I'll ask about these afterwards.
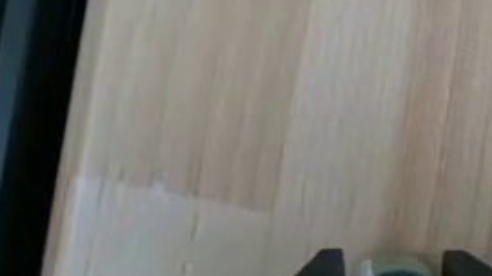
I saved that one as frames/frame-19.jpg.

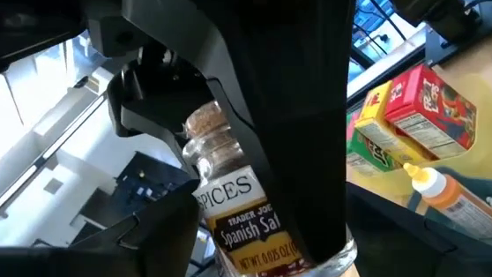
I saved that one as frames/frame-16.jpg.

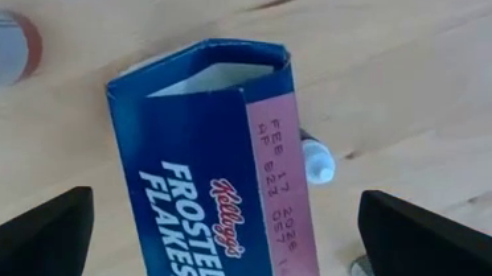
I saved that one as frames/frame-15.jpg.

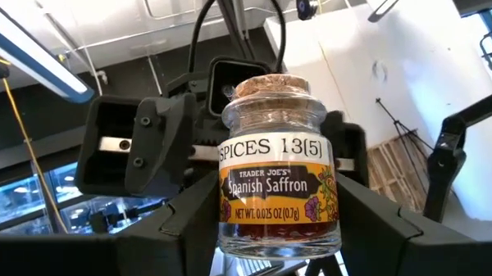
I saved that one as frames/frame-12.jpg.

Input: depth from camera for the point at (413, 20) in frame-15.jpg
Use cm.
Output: 22.4 cm
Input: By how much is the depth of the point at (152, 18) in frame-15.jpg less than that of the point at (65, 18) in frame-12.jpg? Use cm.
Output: 248.9 cm
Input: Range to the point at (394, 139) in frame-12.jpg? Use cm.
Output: 347.1 cm
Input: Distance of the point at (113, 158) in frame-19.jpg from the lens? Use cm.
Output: 13.1 cm
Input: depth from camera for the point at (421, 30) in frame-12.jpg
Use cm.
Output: 316.5 cm
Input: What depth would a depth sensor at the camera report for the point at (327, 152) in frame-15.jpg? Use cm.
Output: 19.4 cm
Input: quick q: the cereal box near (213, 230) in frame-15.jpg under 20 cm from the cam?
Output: Yep
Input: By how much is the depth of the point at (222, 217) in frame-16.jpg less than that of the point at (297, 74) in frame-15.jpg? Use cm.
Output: 13.8 cm
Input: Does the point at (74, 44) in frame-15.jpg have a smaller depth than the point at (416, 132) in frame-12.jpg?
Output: Yep
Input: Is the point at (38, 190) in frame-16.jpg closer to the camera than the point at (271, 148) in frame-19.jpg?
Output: Nope
